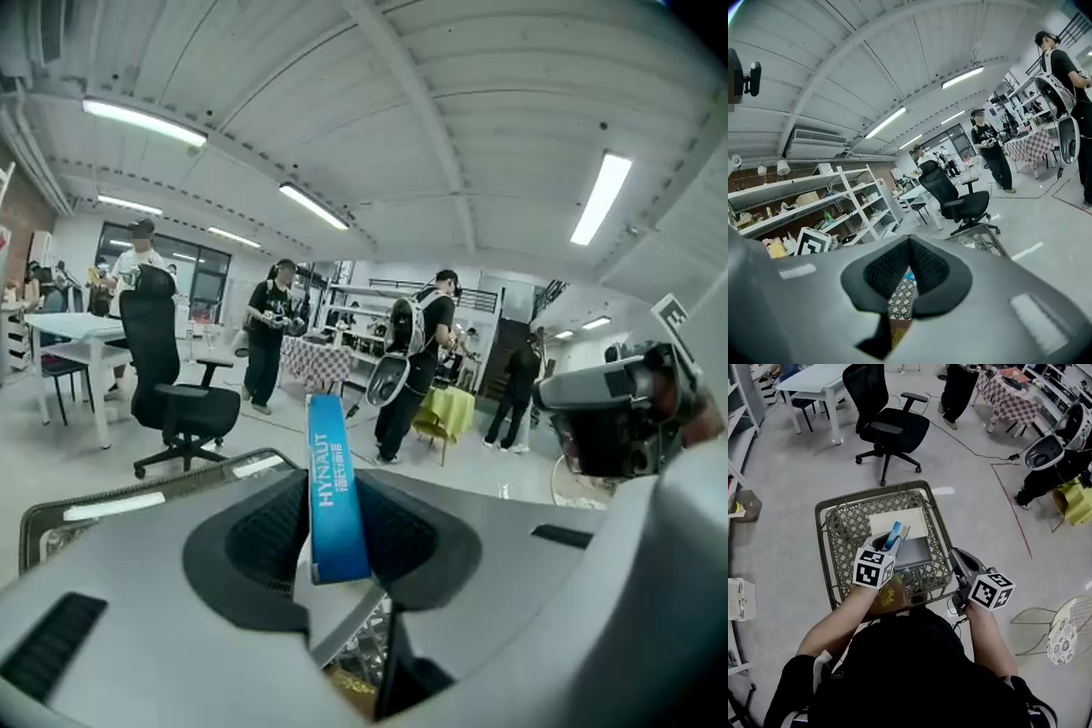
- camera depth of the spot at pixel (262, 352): 6.6 ft
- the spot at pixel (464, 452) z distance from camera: 7.7 ft
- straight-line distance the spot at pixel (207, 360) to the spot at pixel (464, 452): 8.8 ft
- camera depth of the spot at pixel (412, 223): 9.9 ft
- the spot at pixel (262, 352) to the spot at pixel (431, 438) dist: 7.1 ft
